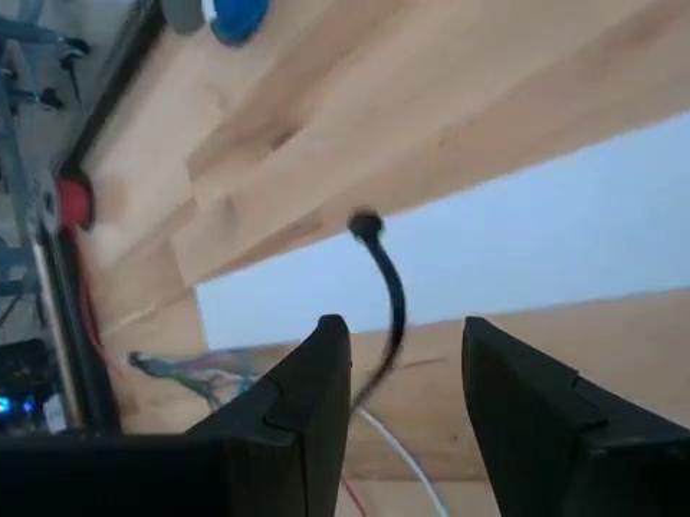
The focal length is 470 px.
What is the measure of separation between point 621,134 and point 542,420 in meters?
0.123

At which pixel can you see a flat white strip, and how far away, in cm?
(600, 203), 15.7 cm

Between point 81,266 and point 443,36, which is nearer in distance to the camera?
point 443,36

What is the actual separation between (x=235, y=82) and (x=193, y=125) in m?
0.060

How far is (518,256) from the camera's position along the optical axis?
7.07 inches

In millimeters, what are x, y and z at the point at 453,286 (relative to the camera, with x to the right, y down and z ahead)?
(47, 12, 202)

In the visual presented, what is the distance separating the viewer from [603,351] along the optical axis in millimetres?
161

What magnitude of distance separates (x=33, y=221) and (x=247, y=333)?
1.396 feet

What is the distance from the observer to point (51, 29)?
9.043 ft

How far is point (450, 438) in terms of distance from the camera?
0.212 meters

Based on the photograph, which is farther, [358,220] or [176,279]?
[176,279]

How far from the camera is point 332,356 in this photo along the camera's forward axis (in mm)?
81

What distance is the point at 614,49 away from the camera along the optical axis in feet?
0.488

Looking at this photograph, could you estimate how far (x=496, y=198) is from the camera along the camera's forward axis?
0.183m

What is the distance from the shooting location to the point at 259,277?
0.305m

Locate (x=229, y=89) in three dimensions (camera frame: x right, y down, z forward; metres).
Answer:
(-0.074, -0.109, 0.305)

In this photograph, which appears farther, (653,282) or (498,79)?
(498,79)

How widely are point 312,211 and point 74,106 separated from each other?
3.206m
